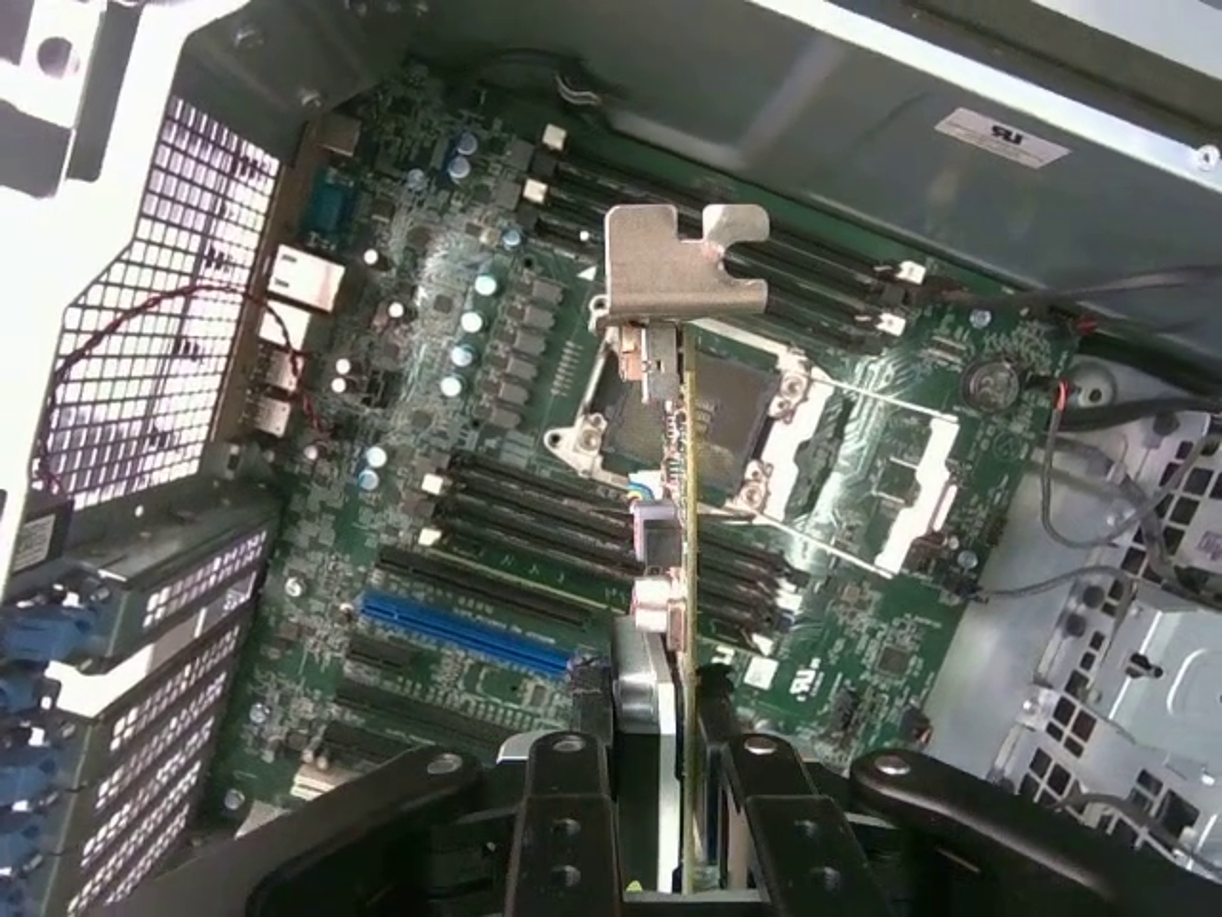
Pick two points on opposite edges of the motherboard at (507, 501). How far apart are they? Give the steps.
Actual span ≈ 30.1 cm
Edge pixels: (252, 407), (940, 662)
Span in pixels = sqrt((940 - 252)^2 + (662 - 407)^2) = 734 px
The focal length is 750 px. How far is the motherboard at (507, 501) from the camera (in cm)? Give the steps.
Distance = focal length * actual span / span in pixels = 750 * 30.1 / 734 = 30.8 cm
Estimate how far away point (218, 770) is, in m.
0.320
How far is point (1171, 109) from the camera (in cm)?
14.9
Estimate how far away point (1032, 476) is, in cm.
31.4
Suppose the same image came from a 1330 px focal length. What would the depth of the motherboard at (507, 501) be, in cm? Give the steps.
Distance = focal length * actual span / span in pixels = 1330 * 30.1 / 734 = 54.5 cm
